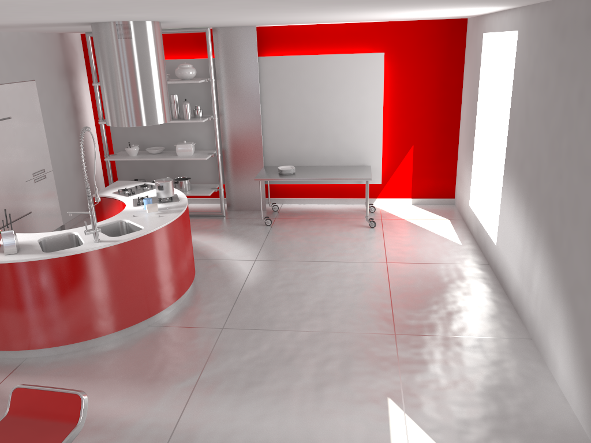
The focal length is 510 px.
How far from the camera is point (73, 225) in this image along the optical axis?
24.0 ft

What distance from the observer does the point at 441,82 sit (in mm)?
7123

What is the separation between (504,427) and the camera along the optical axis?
327 cm

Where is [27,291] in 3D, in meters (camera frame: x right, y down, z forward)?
(-2.07, 0.54, 3.97)

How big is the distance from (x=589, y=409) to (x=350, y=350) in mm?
1683

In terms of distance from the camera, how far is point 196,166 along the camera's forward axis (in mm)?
7648

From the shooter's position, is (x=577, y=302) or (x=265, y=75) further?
(x=265, y=75)

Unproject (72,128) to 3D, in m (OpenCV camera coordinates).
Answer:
(-3.19, -1.33, 7.31)

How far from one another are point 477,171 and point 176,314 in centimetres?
410

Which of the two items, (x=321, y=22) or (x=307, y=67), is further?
(x=307, y=67)

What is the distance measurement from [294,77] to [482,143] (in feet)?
8.64

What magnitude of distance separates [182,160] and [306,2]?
4.16m

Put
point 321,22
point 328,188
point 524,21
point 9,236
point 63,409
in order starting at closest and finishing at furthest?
1. point 63,409
2. point 9,236
3. point 524,21
4. point 321,22
5. point 328,188

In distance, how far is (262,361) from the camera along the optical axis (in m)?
4.03

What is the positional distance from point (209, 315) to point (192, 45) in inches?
171

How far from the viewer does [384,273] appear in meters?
5.48

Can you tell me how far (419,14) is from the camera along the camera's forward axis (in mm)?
5373

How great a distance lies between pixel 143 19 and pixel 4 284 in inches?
97.3

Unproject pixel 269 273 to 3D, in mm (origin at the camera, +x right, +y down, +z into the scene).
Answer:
(-280, 564, 5586)

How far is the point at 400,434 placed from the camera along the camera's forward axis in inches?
128

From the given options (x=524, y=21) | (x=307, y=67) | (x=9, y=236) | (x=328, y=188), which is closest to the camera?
(x=9, y=236)

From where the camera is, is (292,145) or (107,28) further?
(292,145)

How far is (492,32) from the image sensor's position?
18.2 ft
